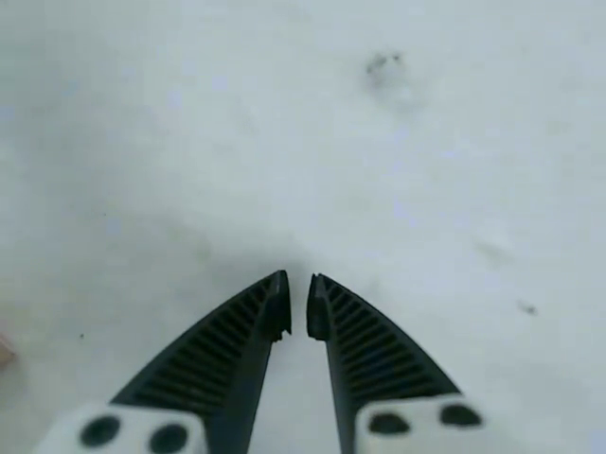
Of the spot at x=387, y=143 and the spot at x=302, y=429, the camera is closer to the spot at x=387, y=143.
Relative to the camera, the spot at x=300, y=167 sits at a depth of 12 centimetres.
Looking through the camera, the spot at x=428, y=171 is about 12 centimetres away.
